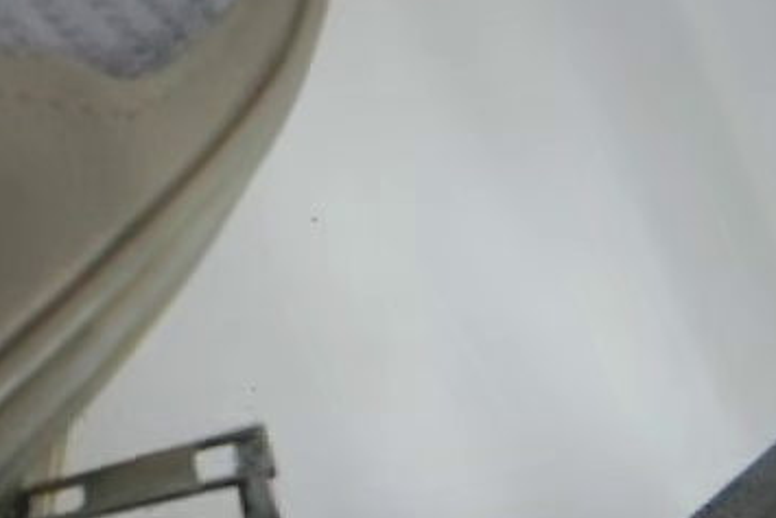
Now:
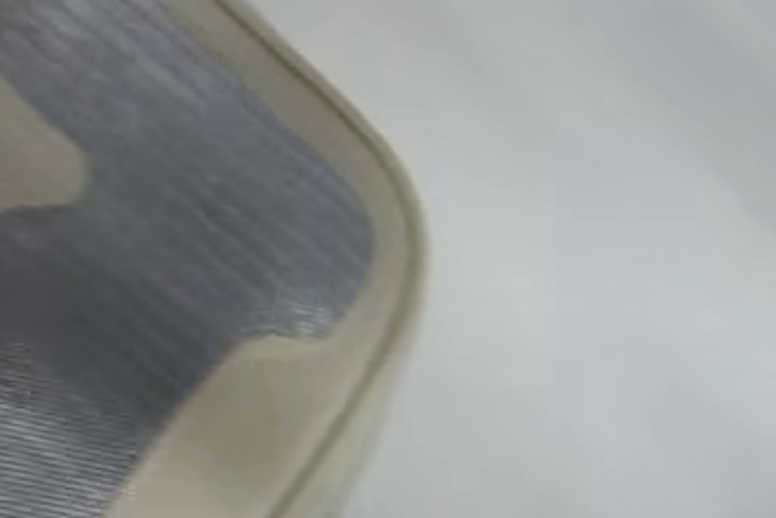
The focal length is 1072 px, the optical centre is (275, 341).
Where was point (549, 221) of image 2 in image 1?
[422, 140]
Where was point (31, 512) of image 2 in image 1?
out of view
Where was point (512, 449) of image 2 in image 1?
[316, 404]
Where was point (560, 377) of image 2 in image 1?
[390, 329]
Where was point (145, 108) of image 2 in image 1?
out of view
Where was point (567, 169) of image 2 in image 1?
[456, 83]
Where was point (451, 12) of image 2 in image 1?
out of view
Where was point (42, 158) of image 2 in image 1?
out of view
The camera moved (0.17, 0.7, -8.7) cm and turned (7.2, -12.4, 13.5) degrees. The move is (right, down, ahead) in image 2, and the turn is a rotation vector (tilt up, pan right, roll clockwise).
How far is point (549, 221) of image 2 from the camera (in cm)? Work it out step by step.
Match in image 1: (422, 140)
Lens distortion: small
With the camera's turn undone = (422, 140) rotated by (-7.2, 12.4, -13.5) degrees = (625, 212)
Disparity in x = 625 − 549 = 76 px
Pixels from centre = 625 − 275 = 350 px
Depth = (focal length × move right − pixels from centre × move ahead) / disparity = (1072 × 0.17 − 350 × (-8.7)) / 76 = (182.24 − (-3045)) / 76 = 3227.24 / 76 = 42.5 cm
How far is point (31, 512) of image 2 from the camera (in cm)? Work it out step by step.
Match in image 1: out of view, so can't triangulate
Depth ≈ 20.2 cm
